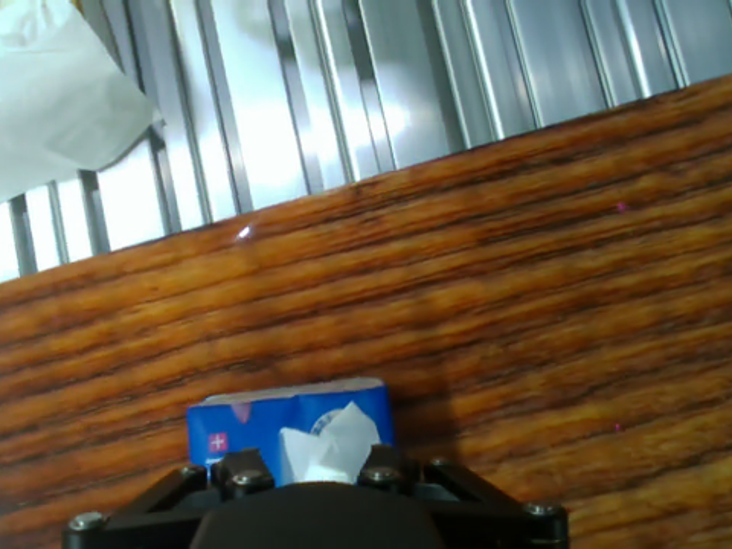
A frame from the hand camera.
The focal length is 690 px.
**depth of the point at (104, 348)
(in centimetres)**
35.7 cm.

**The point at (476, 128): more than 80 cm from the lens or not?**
No.

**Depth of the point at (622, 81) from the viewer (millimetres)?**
376 mm.

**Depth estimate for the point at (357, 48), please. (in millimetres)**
377 mm.

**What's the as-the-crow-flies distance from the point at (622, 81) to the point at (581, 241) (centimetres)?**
9.0 cm.

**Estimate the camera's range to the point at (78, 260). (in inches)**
14.3 in.

